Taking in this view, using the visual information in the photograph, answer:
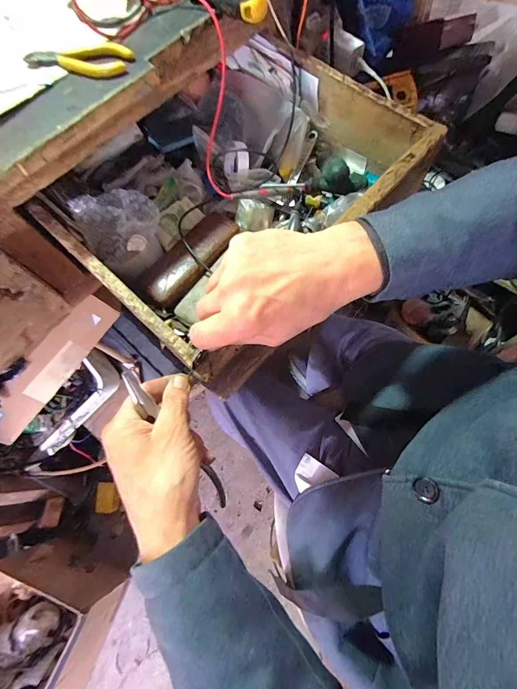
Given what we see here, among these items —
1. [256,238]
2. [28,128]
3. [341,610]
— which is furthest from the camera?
[341,610]

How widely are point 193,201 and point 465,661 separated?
0.518 meters

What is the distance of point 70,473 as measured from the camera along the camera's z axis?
789mm

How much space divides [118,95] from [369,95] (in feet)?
0.963

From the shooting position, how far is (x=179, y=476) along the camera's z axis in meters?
0.240

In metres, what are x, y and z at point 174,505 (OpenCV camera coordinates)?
(-0.058, 0.111, 0.228)

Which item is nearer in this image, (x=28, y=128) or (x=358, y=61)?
(x=28, y=128)

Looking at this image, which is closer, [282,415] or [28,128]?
[28,128]

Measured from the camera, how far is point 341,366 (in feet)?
1.792

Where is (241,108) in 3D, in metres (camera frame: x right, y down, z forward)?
(-0.023, -0.330, 0.463)

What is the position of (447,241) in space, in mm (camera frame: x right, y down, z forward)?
(143, -78, 250)

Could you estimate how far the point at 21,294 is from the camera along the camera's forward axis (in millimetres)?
390

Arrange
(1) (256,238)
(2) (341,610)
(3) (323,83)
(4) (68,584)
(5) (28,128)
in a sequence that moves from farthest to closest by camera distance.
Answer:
(4) (68,584)
(3) (323,83)
(2) (341,610)
(5) (28,128)
(1) (256,238)

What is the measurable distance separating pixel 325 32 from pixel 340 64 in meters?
0.047

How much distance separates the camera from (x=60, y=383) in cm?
68.4

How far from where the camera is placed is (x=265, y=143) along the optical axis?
1.452ft

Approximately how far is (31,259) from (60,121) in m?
0.180

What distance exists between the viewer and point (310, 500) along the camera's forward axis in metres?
0.425

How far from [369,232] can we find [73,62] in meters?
0.322

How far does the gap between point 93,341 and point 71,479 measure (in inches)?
15.09

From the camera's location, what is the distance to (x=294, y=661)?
231 millimetres

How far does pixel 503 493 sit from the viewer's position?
7.91 inches
